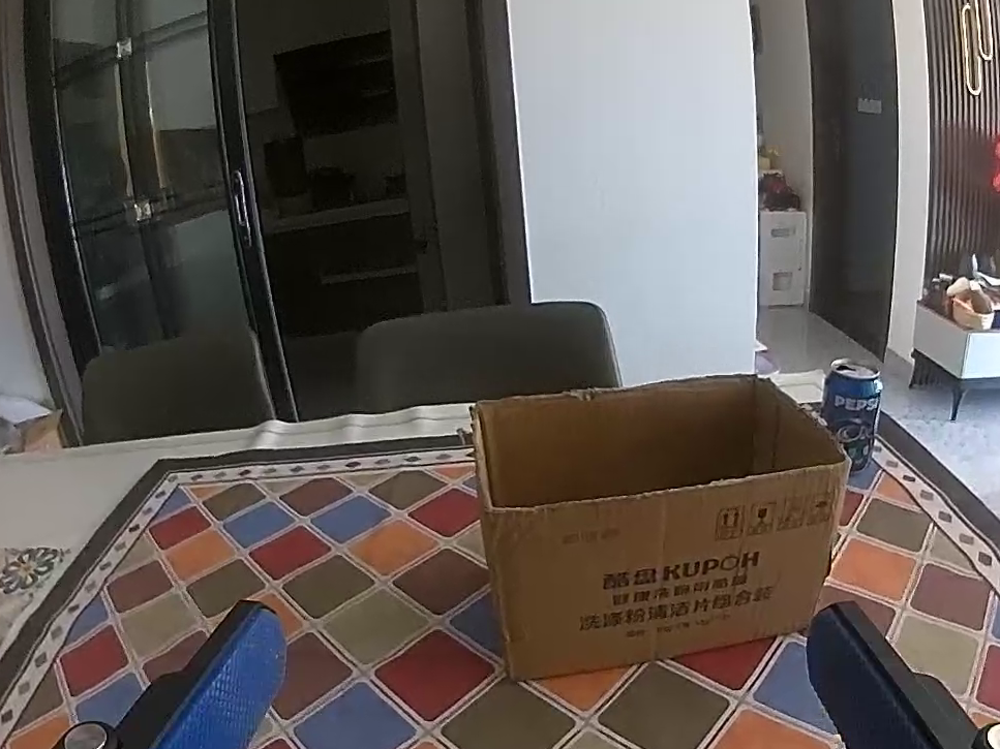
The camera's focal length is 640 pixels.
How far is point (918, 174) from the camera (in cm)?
219.7
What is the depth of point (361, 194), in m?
3.37
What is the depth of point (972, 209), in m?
2.15
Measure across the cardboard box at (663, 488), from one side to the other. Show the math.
Real size ≈ 20.0 cm
Opposite edges: (653, 385), (681, 653)
Size in pixels = √((681 - 653)² + (653 - 385)²) = 269 px
